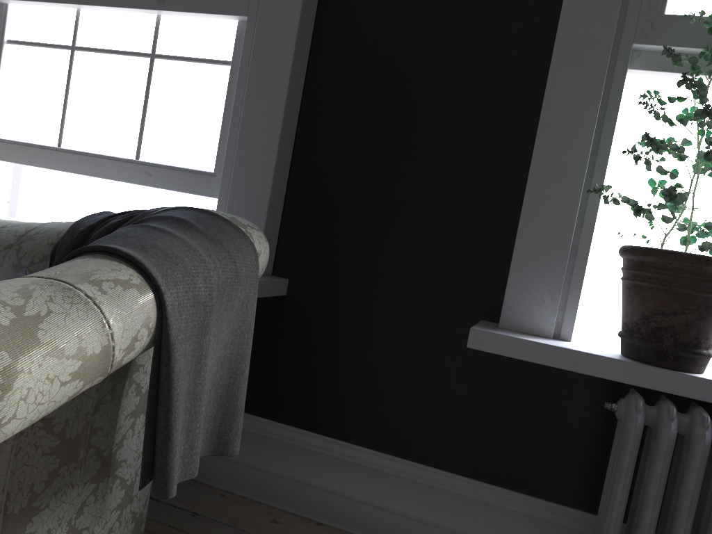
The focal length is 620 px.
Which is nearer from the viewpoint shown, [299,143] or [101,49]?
[299,143]

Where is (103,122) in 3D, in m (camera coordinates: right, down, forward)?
(-1.11, -0.70, 2.73)

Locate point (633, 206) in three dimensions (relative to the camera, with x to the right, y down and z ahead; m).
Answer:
(0.84, -0.22, 1.86)

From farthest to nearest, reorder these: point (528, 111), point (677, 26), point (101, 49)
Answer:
point (101, 49)
point (528, 111)
point (677, 26)

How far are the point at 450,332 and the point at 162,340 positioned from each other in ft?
4.50

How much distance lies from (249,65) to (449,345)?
4.32ft

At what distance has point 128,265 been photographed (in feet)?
3.69

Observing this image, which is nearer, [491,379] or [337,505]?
[491,379]

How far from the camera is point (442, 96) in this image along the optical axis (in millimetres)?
2292

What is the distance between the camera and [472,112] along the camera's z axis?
7.41ft

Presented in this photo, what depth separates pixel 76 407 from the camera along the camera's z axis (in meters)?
1.24

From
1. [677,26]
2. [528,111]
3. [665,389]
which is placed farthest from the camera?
[528,111]

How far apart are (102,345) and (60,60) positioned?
231cm

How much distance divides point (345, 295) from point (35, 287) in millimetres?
1510

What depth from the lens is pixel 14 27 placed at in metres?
2.87

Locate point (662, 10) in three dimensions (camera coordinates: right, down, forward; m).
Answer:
(0.98, -0.86, 1.96)

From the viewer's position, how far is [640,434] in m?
1.75

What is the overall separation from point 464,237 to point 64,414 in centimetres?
150

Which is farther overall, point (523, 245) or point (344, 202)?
point (344, 202)

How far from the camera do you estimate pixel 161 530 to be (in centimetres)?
216

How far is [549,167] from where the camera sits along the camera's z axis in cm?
205

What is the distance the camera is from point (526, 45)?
7.21ft

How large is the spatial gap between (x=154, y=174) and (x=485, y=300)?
1.48 m
